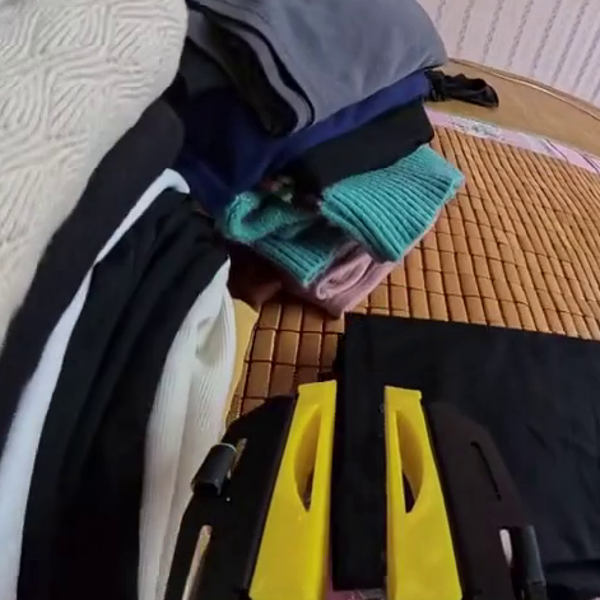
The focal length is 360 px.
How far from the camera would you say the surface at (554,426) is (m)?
It's roughly 0.269 meters from the lens.
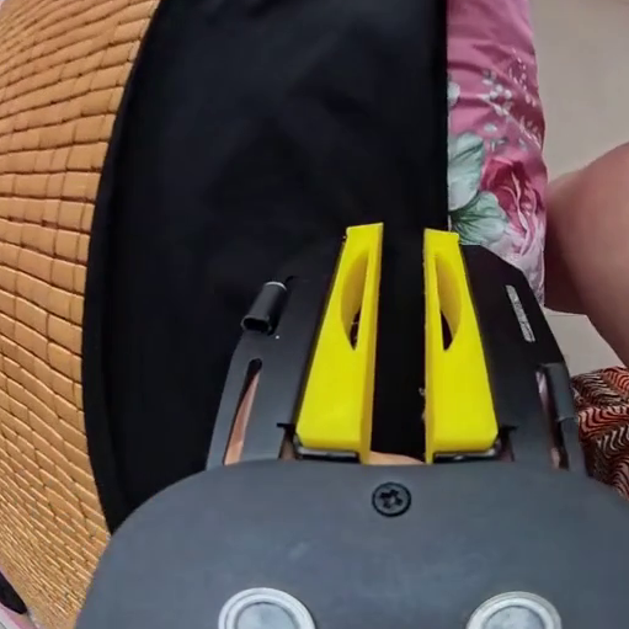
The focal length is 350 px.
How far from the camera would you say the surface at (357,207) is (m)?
It's roughly 0.191 meters from the lens.
